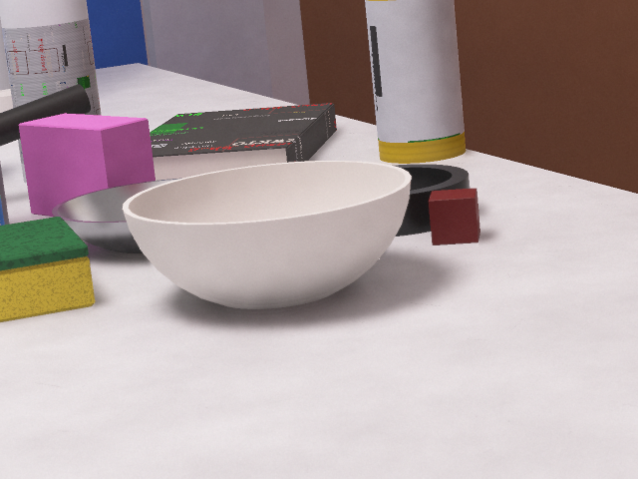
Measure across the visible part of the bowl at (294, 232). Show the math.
Physical size ≈ 13.1 cm
Edge pixels: (141, 250), (402, 221)
Apparent size = √((402 - 141)² + (250 - 221)²) = 263 px
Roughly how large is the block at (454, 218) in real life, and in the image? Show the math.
Physical size ≈ 3.1 cm
Edge pixels: (452, 190), (456, 244)
Apparent size = √((456 - 452)² + (244 - 190)²) = 54 px
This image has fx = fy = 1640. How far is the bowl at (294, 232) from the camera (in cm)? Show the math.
Distance from the camera = focal length · physical size / apparent size = 1640 · 13.1 / 263 = 81.7 cm
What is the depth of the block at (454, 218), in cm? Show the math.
Distance from the camera = focal length · physical size / apparent size = 1640 · 3.1 / 54 = 94.1 cm
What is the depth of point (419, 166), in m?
1.02
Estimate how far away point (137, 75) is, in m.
1.85
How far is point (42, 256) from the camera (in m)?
0.85
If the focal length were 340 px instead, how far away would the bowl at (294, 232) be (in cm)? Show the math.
Distance from the camera = focal length · physical size / apparent size = 340 · 13.1 / 263 = 16.9 cm
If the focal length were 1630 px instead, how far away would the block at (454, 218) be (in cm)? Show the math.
Distance from the camera = focal length · physical size / apparent size = 1630 · 3.1 / 54 = 93.6 cm
